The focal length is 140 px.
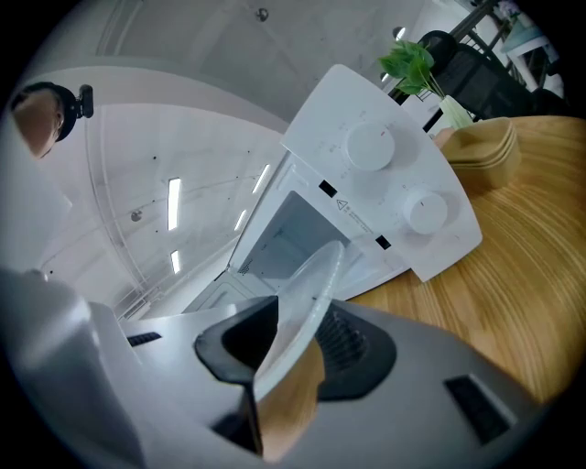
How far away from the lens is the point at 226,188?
11.445 feet

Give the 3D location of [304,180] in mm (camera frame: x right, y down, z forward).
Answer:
(8, -61, 162)

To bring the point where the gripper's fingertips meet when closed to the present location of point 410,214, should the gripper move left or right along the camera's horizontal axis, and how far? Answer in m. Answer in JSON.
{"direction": "right", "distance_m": 0.097}

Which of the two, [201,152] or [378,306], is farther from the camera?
[201,152]

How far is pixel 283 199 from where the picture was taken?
0.18 metres

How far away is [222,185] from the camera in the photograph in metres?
3.28

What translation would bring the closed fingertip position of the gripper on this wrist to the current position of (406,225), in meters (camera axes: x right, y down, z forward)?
(0.110, -0.058, 0.006)

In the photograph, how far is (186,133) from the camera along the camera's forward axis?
164.3cm

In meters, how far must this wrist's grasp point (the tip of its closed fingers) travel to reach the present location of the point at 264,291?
0.28

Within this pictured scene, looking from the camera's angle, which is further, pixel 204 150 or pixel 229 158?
pixel 229 158

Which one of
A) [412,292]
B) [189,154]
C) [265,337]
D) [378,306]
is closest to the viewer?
[265,337]

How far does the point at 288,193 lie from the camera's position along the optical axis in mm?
179

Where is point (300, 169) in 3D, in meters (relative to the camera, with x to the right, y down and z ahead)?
(0.003, -0.073, 0.157)

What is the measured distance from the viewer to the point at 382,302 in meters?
0.19

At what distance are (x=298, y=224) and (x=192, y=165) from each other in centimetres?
299.1

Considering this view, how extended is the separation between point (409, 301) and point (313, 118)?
0.792ft

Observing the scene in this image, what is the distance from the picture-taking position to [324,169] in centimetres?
12.1

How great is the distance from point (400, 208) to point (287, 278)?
0.39 meters

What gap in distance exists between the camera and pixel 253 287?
0.34 m

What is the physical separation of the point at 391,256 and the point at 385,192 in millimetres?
103

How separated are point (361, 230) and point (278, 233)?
1.237ft

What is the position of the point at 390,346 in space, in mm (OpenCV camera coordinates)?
(36, 45, 39)

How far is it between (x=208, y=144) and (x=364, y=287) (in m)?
3.26

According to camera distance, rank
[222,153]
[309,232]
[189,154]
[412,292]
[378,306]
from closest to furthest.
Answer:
[412,292], [378,306], [309,232], [189,154], [222,153]

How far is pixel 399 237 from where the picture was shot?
0.12 meters

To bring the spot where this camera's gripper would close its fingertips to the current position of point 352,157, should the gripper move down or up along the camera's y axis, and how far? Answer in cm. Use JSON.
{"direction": "up", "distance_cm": 10.8}

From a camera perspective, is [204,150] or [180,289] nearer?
[204,150]
